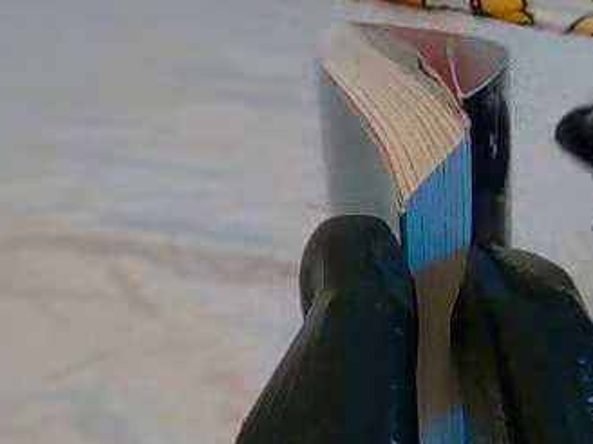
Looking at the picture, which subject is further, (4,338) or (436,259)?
(4,338)

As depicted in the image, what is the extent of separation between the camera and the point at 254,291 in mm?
496

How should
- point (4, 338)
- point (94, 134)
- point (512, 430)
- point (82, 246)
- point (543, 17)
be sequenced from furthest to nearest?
point (543, 17), point (94, 134), point (82, 246), point (4, 338), point (512, 430)

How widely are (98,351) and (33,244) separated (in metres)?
0.13

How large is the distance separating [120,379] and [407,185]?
14.35 inches

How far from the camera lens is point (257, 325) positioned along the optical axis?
18.47 inches

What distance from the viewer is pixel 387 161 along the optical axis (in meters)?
0.10

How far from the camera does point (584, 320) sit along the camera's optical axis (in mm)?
75

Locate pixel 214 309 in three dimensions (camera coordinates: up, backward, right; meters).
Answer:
(-0.056, -0.482, -0.052)

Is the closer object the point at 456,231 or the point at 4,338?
the point at 456,231

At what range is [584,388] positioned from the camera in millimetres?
65

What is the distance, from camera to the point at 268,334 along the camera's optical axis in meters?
0.46

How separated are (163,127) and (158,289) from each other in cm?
23.1

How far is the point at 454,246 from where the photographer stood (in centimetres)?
9.9

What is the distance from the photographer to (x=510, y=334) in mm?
72

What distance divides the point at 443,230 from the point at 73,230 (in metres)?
0.49

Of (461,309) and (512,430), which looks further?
(461,309)

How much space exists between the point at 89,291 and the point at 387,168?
0.42 meters

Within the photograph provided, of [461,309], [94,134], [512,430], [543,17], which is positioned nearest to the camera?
[512,430]

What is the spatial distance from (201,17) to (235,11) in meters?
0.04

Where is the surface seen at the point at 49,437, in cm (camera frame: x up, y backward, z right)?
(-11.3, -39.8, -12.8)

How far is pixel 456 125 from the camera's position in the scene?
0.352 feet

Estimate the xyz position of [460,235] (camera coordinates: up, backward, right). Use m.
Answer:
(-0.002, -0.099, 0.023)
